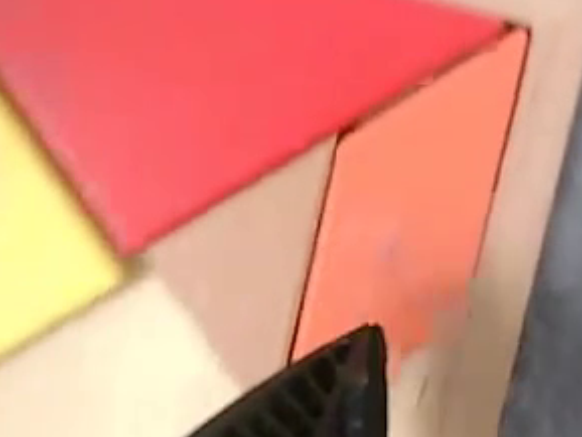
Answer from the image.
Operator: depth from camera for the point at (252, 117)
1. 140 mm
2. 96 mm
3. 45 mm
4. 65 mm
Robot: 1. 140 mm
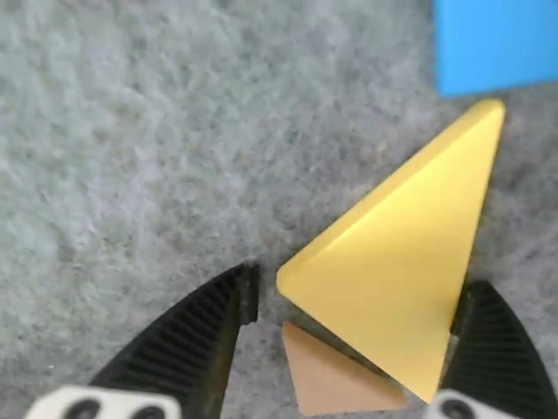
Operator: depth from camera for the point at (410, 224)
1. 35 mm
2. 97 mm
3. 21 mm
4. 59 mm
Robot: 2. 97 mm
